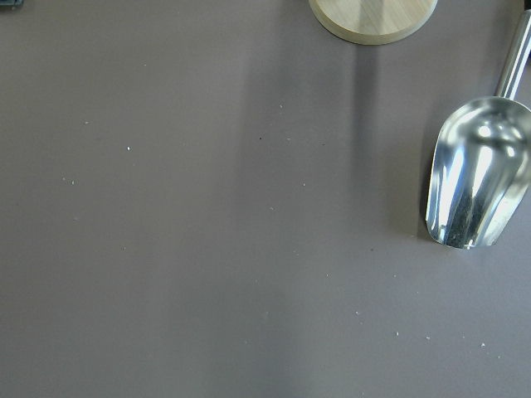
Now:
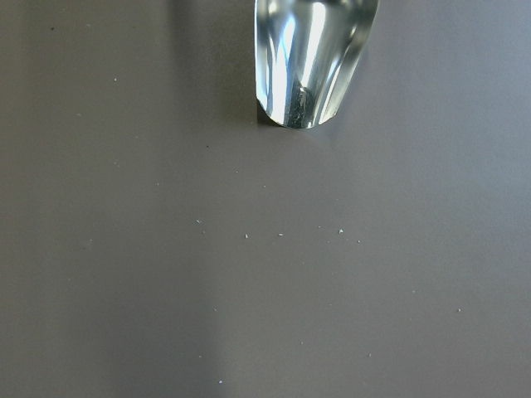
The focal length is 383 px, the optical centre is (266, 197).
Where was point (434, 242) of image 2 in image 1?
out of view
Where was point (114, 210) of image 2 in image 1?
[289, 290]
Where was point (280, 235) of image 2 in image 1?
[427, 338]
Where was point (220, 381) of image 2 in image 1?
out of view
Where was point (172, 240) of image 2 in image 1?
[333, 325]
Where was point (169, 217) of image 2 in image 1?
[333, 305]
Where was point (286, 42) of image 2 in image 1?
[454, 176]
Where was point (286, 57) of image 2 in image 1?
[453, 188]
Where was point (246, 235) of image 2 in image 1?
[396, 333]
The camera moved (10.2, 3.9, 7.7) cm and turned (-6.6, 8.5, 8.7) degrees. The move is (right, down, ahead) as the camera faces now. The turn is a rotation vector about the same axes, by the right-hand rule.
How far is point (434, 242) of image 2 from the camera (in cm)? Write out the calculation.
In image 1: out of view, so can't triangulate
Depth ≈ 33.2 cm
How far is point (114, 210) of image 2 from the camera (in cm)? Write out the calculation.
In image 1: (289, 290)
Lens distortion: small
With the camera's turn undone = (289, 290) rotated by (6.6, -8.5, -8.7) degrees = (243, 244)
Disparity in x = 243 − 114 = 129 px
Pixels from centre = 243 − 266 = -23 px
Depth = (focal length × move right − pixels from centre × move ahead) / disparity = (383 × 10.2 − (-23) × 7.7) / 129 = (3906.6 − (-177.1)) / 129 = 4083.7 / 129 = 31.7 cm
